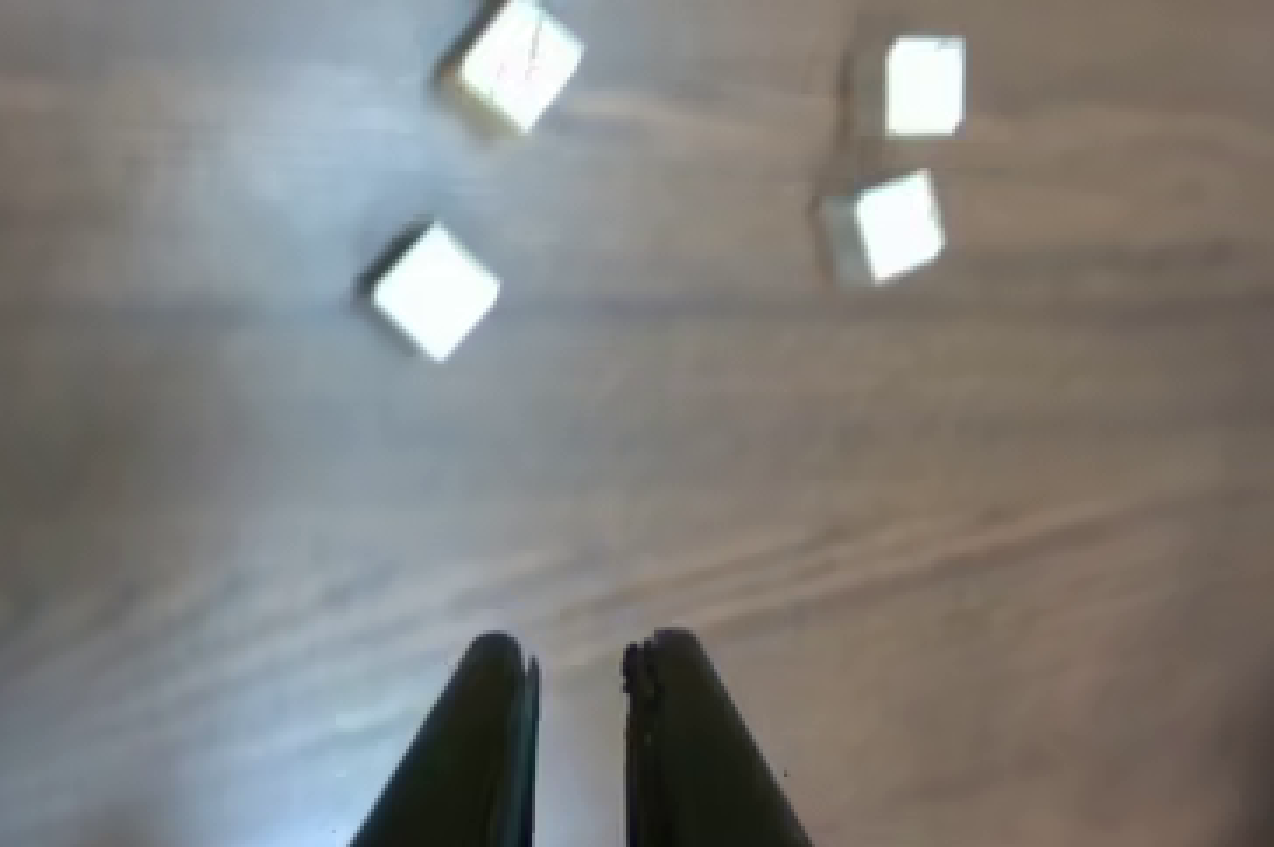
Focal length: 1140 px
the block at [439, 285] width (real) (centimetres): 3
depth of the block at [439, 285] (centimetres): 35
